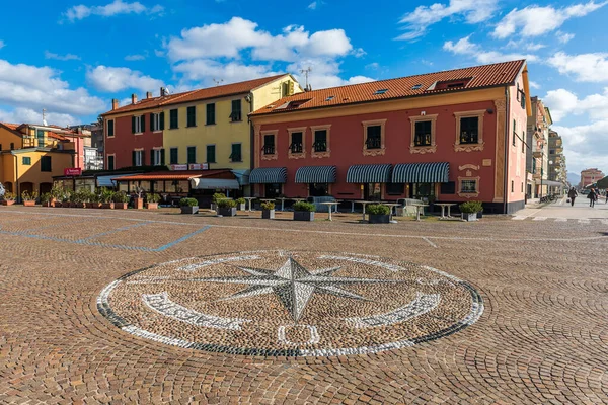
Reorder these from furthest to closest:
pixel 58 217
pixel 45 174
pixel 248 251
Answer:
pixel 45 174 → pixel 58 217 → pixel 248 251

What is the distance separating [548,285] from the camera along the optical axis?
6.64 m

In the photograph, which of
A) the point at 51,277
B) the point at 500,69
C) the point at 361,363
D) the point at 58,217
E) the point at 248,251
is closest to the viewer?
the point at 361,363

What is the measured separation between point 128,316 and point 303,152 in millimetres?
24172

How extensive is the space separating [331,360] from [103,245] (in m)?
9.13

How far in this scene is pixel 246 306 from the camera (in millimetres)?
5445

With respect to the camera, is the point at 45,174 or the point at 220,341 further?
the point at 45,174

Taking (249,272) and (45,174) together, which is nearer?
(249,272)

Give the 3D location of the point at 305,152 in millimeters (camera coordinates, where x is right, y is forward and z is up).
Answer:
(115, 28406, 3806)

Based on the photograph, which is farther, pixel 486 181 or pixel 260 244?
pixel 486 181

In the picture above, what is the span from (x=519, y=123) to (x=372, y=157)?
11.1 metres

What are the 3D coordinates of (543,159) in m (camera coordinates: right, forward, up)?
(41.25, 64.44, 7.41)

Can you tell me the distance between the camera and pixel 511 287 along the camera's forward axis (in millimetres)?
6496

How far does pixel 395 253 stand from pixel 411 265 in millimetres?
1478

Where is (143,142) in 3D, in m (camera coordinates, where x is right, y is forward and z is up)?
(-15.55, 36.25, 5.84)

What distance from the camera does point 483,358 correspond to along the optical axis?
12.6 ft

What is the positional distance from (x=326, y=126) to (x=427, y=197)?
893 cm

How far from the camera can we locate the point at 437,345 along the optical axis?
414cm

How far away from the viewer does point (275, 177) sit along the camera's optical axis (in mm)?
28672

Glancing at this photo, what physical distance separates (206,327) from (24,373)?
1.80 m

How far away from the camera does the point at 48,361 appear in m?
3.72

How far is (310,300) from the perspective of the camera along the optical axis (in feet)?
18.9

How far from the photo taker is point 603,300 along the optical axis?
227 inches
